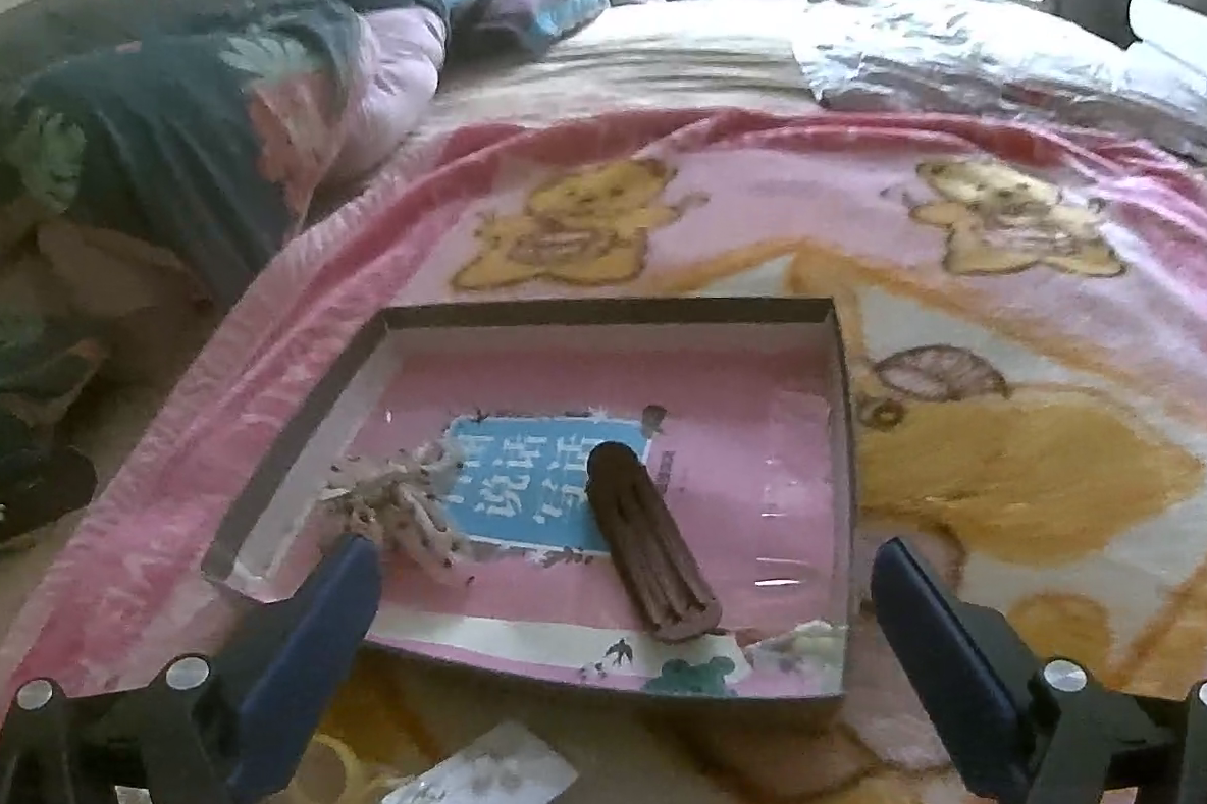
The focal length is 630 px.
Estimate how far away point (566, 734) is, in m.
0.214
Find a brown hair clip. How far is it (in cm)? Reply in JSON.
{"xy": [652, 548], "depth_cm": 26.4}
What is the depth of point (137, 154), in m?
0.382
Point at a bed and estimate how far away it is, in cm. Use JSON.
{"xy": [734, 49], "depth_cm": 96.3}
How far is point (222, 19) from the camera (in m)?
0.632
